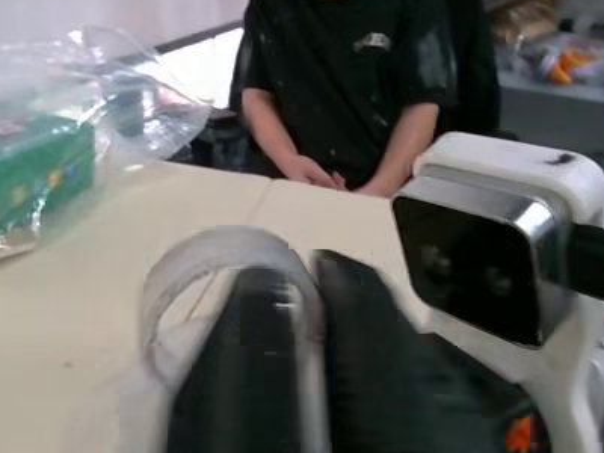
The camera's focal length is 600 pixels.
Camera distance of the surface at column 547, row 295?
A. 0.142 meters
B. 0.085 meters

A.

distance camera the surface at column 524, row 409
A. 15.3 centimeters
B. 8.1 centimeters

A.

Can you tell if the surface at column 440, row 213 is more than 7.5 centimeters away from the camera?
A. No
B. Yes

B.

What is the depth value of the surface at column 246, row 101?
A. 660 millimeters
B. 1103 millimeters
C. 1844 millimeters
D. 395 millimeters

B.

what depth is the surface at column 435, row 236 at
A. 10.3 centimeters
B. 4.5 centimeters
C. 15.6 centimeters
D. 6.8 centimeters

C.

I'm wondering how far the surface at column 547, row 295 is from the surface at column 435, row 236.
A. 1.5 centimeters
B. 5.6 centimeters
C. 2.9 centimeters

C.

